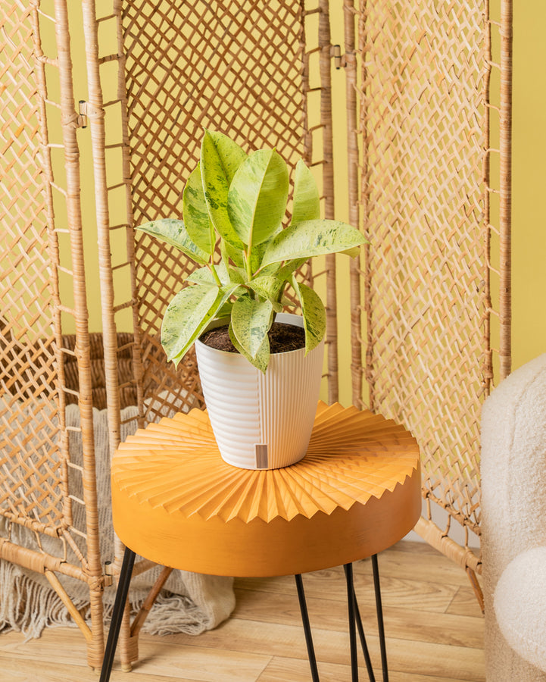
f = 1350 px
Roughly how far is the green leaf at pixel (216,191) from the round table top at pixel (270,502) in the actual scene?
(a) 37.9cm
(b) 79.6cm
(a)

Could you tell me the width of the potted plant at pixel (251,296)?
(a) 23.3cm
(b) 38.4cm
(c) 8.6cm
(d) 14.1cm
(a)

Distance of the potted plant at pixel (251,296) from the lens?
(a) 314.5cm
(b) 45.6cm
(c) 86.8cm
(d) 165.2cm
(d)

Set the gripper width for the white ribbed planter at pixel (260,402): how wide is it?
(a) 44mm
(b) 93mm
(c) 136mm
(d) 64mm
(c)

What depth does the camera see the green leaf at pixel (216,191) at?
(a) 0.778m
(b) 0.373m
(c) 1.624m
(c)

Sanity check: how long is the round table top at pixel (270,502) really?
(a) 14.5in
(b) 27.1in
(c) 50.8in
(a)

